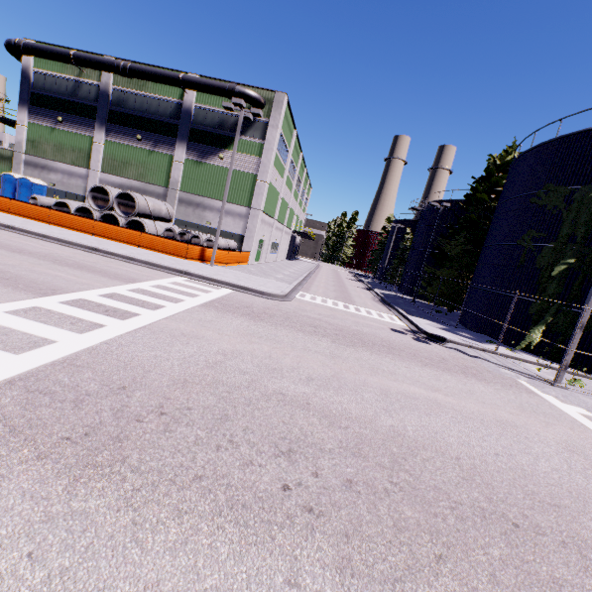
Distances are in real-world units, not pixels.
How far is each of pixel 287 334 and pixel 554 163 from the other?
19069 mm

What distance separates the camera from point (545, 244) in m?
17.8

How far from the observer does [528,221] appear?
1915 cm

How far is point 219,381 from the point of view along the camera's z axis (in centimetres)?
613

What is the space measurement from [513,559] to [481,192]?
105 feet

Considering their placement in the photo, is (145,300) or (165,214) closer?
(145,300)

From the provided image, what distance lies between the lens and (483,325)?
818 inches

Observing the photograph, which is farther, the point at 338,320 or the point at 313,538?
the point at 338,320

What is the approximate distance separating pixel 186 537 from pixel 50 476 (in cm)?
159

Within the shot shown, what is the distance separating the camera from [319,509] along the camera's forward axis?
3668 millimetres

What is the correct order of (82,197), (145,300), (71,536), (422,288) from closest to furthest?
1. (71,536)
2. (145,300)
3. (82,197)
4. (422,288)

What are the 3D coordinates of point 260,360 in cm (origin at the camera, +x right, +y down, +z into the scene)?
(-87, 157, 768)

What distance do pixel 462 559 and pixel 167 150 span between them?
33.5m

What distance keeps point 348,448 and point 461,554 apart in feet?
6.04

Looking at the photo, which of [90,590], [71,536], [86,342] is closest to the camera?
[90,590]

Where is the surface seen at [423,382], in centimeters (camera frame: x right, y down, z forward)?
(365, 247, 908)

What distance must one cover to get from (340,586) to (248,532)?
3.19 feet

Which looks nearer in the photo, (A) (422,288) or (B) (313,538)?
(B) (313,538)

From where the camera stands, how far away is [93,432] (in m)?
3.97

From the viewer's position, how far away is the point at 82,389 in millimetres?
4799

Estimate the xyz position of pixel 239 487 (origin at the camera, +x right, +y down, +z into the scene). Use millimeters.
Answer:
(-664, 2247, 3690)

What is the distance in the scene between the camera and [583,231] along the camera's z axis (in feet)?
53.1

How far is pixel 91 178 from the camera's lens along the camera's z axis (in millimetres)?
30164
